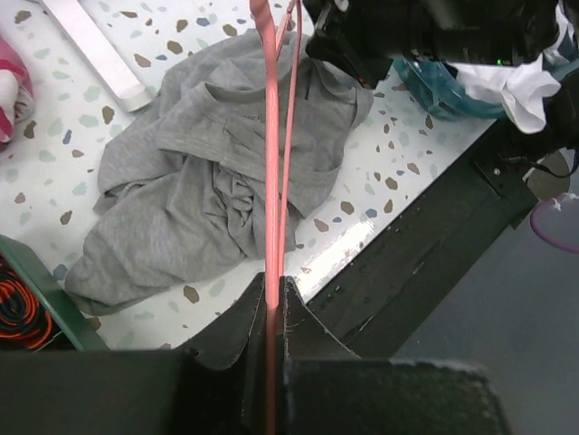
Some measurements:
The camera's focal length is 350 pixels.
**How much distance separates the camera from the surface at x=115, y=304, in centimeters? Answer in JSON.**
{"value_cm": 33.2}

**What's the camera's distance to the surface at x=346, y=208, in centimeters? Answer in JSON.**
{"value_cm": 42.8}

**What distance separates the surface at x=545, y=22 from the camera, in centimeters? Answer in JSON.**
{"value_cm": 19.7}

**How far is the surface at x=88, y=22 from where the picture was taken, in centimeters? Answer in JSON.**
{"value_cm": 36.6}

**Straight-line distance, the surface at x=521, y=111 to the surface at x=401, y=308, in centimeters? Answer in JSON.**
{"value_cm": 26.0}

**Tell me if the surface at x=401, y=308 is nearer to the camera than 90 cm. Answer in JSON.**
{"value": true}

